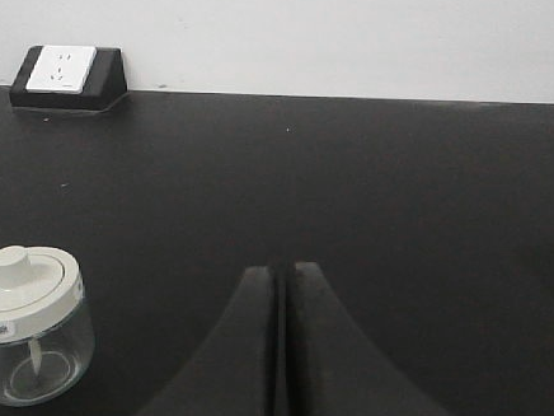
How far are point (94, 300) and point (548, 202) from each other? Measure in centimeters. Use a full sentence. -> Point (94, 300) and point (548, 202) sit about 44.2 cm from each other.
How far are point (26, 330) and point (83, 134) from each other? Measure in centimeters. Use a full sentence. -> Point (26, 330) and point (83, 134) sit about 47.0 cm from each other.
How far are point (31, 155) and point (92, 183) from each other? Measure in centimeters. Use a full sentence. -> Point (31, 155) and point (92, 183) sit about 12.6 cm from each other.
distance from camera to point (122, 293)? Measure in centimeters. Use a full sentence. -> Point (122, 293) has a depth from the camera of 53.7 cm.
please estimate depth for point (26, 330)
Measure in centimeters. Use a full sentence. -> In this image, the depth of point (26, 330) is roughly 39.8 cm.
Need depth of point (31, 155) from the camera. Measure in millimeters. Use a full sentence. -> The z-distance from the camera to point (31, 155) is 774 mm.
